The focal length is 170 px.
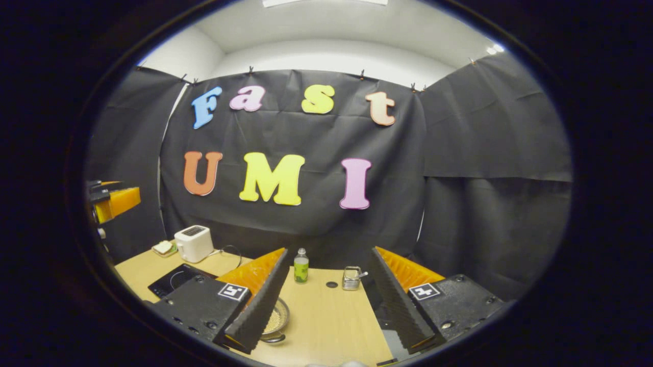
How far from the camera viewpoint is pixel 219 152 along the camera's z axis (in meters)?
0.773

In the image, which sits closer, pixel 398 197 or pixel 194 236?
pixel 194 236

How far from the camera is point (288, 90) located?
86.3 cm

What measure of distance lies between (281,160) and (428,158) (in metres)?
0.869

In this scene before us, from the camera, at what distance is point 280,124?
0.858 meters

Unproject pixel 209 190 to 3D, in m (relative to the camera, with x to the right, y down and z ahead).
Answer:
(-0.688, 0.021, 0.757)

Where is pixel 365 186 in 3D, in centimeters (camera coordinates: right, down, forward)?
(20.2, -0.9, 87.2)

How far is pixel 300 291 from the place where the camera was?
546mm

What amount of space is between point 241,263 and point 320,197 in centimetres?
58.0

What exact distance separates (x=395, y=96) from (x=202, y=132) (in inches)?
50.90

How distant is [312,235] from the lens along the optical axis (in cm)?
84.6

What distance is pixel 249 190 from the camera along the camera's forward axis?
0.827 metres

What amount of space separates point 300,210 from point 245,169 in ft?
1.341

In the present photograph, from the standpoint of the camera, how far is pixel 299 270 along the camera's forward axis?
0.585 meters

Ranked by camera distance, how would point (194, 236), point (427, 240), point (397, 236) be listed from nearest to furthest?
point (194, 236) < point (427, 240) < point (397, 236)

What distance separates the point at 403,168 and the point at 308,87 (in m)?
0.848

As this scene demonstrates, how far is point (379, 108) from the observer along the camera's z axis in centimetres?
89.0

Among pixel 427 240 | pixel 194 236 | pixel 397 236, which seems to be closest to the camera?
pixel 194 236

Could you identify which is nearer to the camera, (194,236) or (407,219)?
(194,236)

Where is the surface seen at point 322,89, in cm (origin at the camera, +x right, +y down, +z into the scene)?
(-3.9, -73.3, 88.8)

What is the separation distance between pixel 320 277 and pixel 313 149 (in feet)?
2.492

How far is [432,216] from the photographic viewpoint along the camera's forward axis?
0.777 metres
